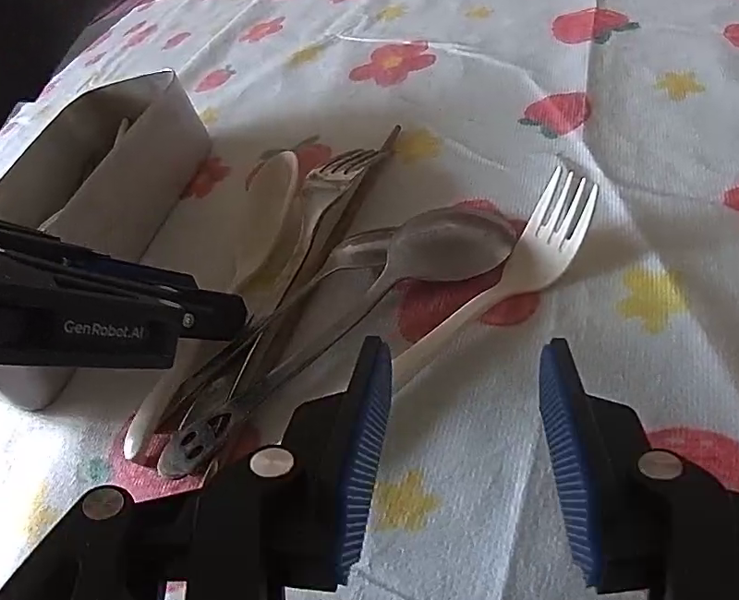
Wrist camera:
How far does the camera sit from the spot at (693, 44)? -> Around 0.254 m
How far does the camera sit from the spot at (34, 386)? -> Around 0.237 m
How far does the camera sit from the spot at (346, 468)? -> Around 0.088 m
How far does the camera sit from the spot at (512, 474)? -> Around 0.159 m
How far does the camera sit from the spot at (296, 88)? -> Around 0.359 m
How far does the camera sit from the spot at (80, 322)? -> Around 0.128 m
